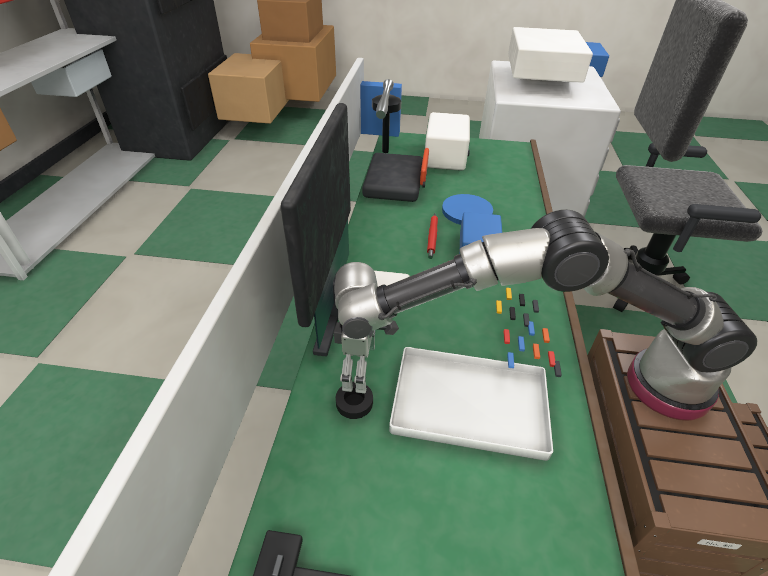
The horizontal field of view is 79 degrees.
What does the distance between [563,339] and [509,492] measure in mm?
490

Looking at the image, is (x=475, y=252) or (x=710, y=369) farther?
(x=710, y=369)

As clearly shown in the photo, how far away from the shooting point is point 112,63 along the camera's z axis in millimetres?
3210

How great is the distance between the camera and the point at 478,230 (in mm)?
1522

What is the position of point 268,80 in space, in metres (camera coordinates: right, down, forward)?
(-0.897, -1.612, 3.622)

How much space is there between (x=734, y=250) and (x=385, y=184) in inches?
97.10

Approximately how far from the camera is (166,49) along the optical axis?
3.17 meters

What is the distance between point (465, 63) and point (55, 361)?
13.561 ft

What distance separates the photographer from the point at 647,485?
917 mm

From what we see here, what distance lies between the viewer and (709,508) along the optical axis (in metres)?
0.88

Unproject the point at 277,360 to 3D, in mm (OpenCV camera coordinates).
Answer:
(-503, 342, 2201)

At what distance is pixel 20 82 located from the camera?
243.6cm

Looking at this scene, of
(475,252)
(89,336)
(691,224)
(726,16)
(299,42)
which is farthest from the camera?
(299,42)

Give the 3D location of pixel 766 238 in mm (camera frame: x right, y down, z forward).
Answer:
(2487, -322, 3031)

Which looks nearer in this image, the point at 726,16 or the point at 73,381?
the point at 726,16

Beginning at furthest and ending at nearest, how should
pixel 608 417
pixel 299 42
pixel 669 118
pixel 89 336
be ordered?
pixel 299 42
pixel 89 336
pixel 669 118
pixel 608 417

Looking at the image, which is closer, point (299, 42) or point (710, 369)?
point (710, 369)

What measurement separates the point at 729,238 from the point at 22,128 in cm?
438.4

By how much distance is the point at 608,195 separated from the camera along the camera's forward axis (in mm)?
3383

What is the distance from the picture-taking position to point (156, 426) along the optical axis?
68.6 cm

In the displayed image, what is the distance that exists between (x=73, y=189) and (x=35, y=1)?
1.39 m

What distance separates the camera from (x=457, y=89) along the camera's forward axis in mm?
4671

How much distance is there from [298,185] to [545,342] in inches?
30.10
